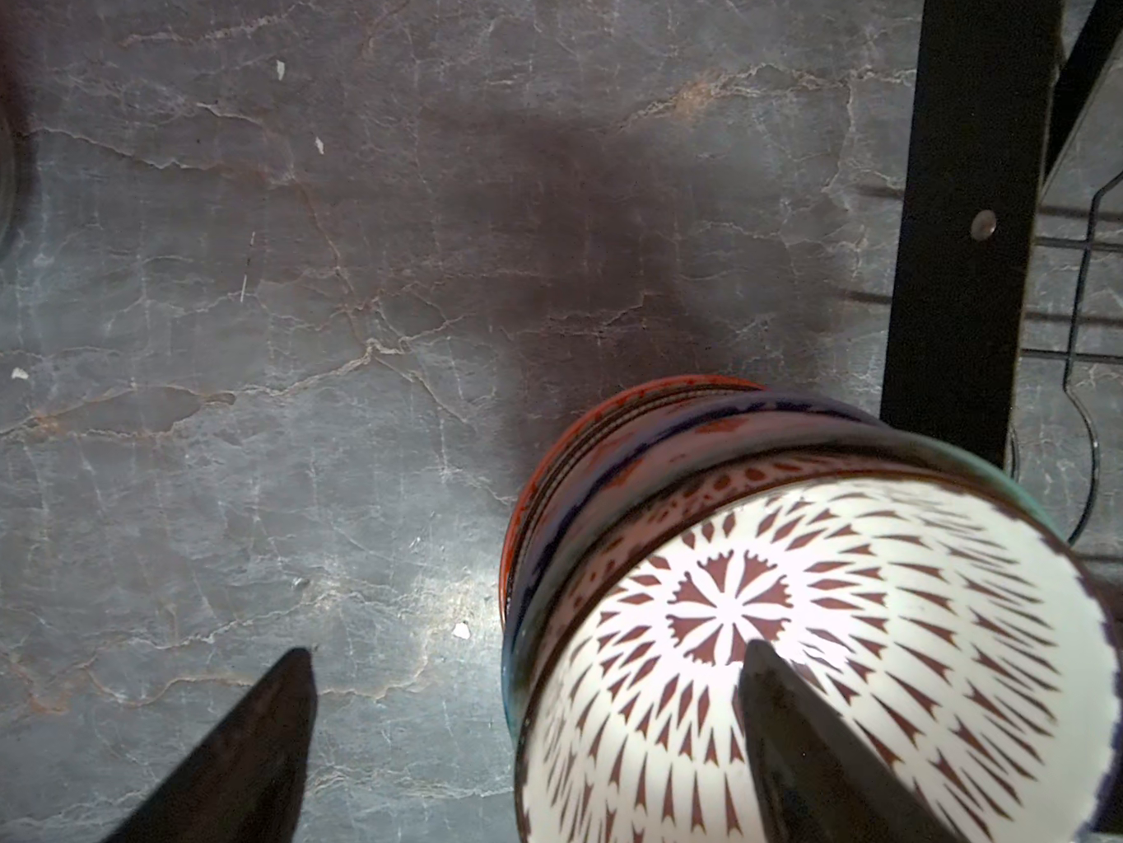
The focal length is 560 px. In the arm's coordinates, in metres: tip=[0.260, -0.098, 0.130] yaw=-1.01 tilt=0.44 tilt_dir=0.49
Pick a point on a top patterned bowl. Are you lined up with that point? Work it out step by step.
Top patterned bowl: at (812, 639)
Where the gripper would land: (519, 637)
Gap right in the picture ≈ 0.078 m
Gap up in the picture ≈ -0.019 m
Picture right, in the arm's axes = (cos(yaw), sin(yaw)) = (cos(-1.01), sin(-1.01)) = (0.532, -0.847)
Picture up, in the arm's axes = (-sin(yaw), cos(yaw)) = (0.847, 0.532)
Move = gap right × picture right + gap up × picture up = 0.078 × (0.532, -0.847) + (-0.019) × (0.847, 0.532) = (0.025, -0.076) m
Target = tip + move = (0.260, -0.098) + (0.025, -0.076) = (0.285, -0.174) m
Length of the move = √(0.025² + (-0.076)²) = 0.080 m
Lined up (within 0.02 m)? 0.080 ≥ 0.02, so no
